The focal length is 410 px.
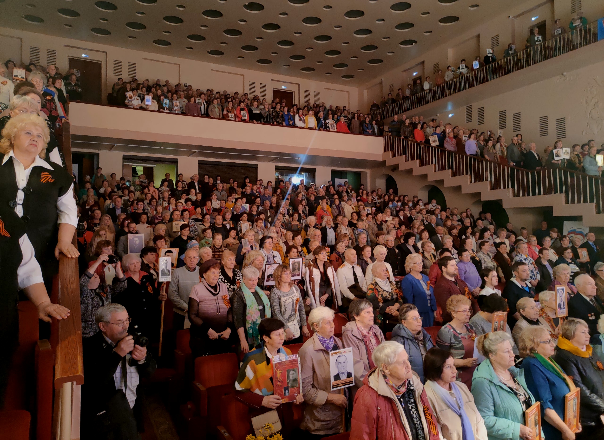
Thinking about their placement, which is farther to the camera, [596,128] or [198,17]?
[198,17]

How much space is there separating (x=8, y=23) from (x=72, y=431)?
14814 mm

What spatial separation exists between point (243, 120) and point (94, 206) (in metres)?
6.09

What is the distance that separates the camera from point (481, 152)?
11.4m

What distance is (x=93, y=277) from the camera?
3.28 metres

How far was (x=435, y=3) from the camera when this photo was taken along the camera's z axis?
11.7 m

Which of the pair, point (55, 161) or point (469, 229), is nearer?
point (55, 161)

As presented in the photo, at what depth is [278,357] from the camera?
260cm

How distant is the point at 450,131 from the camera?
39.8 feet

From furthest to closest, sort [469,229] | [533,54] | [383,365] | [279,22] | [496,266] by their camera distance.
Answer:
[279,22]
[533,54]
[469,229]
[496,266]
[383,365]

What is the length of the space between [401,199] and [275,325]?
10.4 meters

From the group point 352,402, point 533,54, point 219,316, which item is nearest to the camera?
point 352,402

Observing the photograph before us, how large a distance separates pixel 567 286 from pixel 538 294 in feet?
2.52

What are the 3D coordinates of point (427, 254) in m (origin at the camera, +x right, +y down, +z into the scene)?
(1.86, 0.51, 6.09)

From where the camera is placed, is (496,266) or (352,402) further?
(496,266)

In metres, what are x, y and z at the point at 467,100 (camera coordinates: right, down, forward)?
(5.29, -3.83, 13.17)

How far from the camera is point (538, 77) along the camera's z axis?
11.2 metres

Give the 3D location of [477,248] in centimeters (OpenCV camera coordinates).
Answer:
(377, 61, 883)

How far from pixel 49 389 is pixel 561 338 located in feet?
11.6

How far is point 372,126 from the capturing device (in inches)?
571

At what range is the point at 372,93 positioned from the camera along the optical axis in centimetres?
1778

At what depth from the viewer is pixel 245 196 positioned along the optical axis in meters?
10.4

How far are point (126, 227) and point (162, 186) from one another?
393cm
